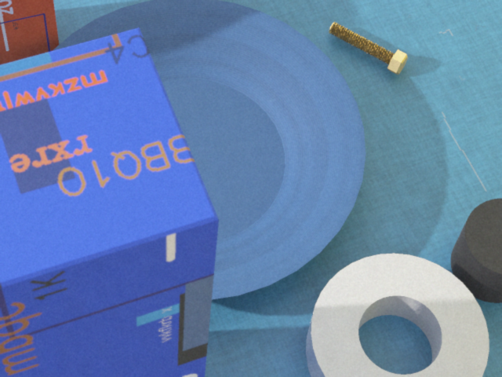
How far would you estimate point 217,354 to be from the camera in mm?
462

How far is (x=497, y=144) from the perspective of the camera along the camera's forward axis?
20.36 inches

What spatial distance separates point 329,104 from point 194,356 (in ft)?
0.627

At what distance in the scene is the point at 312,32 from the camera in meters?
0.540

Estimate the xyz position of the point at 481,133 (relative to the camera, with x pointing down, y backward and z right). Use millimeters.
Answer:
(-24, -519, 100)

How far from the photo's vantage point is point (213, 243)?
0.276 meters

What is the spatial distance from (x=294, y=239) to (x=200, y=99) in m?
0.082

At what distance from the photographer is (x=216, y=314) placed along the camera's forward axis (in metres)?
0.470

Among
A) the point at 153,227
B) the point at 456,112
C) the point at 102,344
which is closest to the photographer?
the point at 153,227

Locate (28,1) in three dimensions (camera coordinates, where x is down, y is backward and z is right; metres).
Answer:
(-0.076, -0.483, -0.090)

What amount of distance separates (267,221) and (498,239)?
3.64 inches

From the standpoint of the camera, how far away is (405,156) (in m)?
0.511

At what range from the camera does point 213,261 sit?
0.285 m

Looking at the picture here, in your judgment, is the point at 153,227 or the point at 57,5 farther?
the point at 57,5

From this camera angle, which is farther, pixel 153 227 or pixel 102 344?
pixel 102 344

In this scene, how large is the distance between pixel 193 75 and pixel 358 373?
15.5 centimetres

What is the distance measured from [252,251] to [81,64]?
0.658ft

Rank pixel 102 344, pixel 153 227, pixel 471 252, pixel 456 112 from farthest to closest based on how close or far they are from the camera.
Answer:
pixel 456 112 → pixel 471 252 → pixel 102 344 → pixel 153 227

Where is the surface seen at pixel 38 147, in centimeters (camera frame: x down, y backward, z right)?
(-0.9, -27.2, -4.8)

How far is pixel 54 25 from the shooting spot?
0.502 metres

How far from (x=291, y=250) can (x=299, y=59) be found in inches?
3.61

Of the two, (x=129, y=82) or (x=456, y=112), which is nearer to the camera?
(x=129, y=82)

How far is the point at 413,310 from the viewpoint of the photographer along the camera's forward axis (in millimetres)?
466
